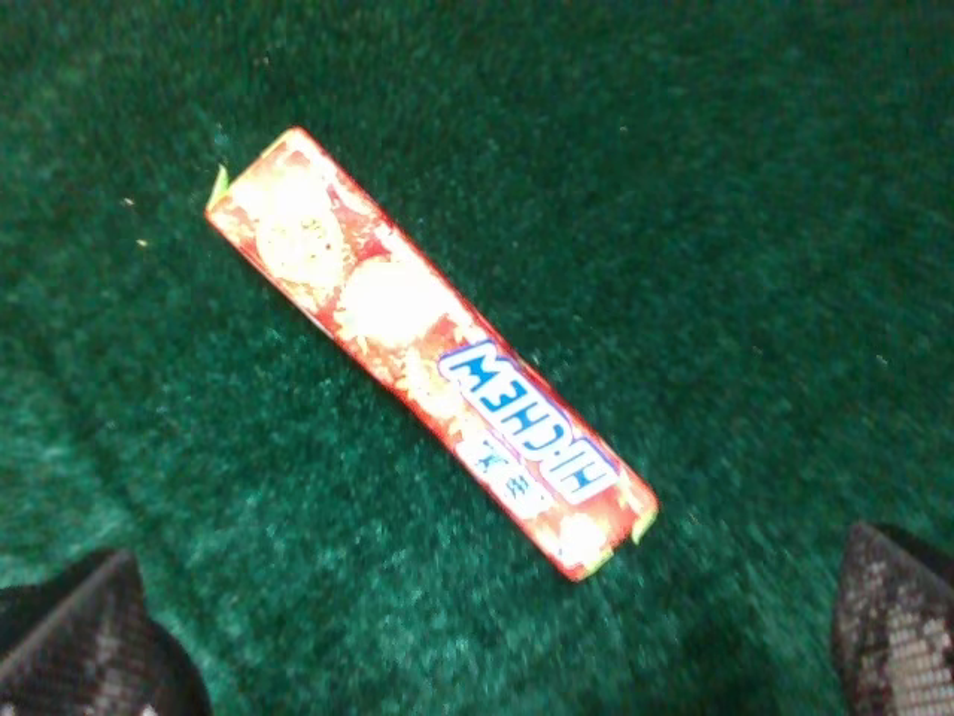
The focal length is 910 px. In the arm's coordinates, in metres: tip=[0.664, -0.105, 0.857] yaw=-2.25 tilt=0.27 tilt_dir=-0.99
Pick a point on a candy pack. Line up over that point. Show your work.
Candy pack: pixel (434, 351)
Going straight down, the gripper lands at: (443, 431)
Offset right in the picture ≈ -0.001 m
Offset up in the picture ≈ 0.019 m
Picture right, in the arm's axes = (cos(yaw), sin(yaw)) = (cos(-2.25), sin(-2.25)) = (-0.628, -0.778)
Picture up, in the arm's axes = (-sin(yaw), cos(yaw)) = (0.778, -0.628)
Move = offset right × picture right + offset up × picture up = -0.001 × (-0.628, -0.778) + 0.019 × (0.778, -0.628) = (0.015, -0.011) m
Target = tip + move = (0.664, -0.105) + (0.015, -0.011) = (0.679, -0.116) m
Distance to move = √(0.015² + (-0.011)²) = 0.019 m
Lined up already (within 0.02 m)? 0.019 < 0.02, so yes
